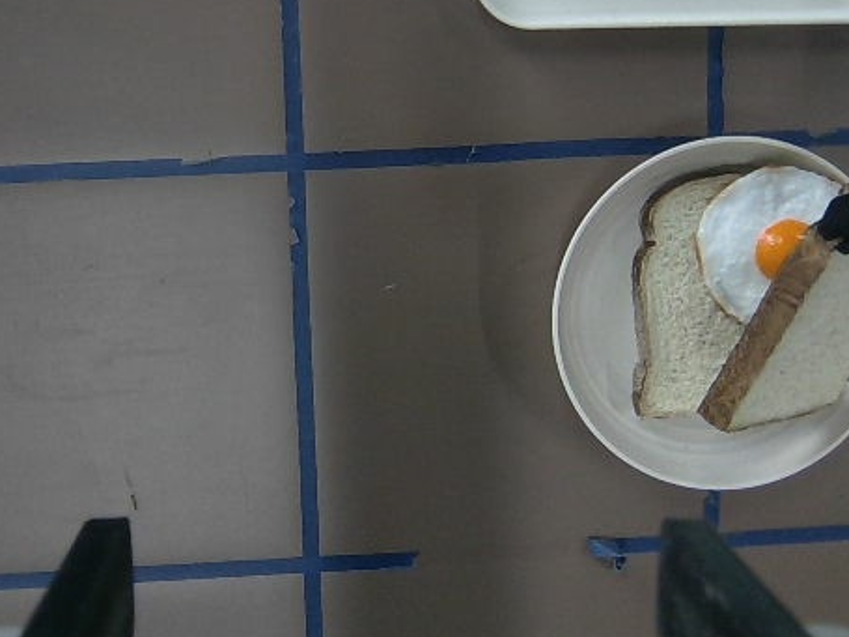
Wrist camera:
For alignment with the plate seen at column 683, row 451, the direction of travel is right.
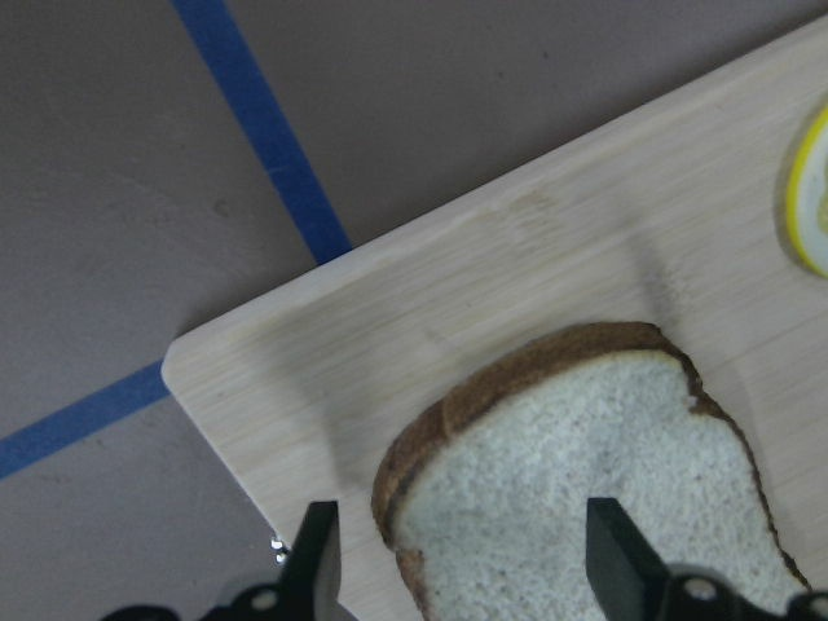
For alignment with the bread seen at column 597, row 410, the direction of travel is right.
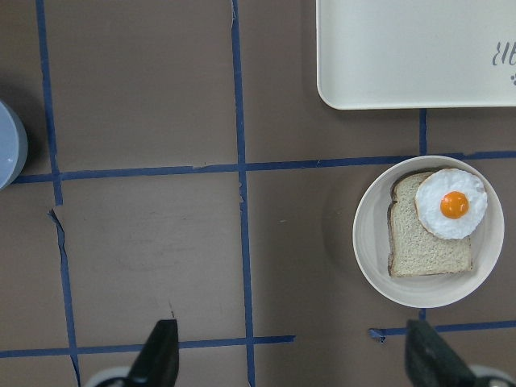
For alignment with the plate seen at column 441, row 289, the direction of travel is right.
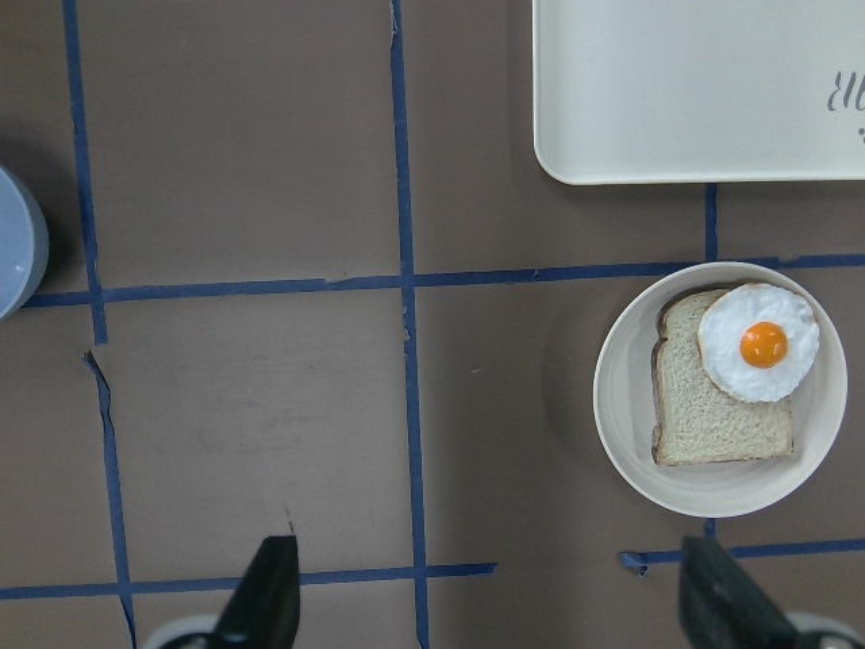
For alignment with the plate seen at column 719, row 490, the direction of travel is right.
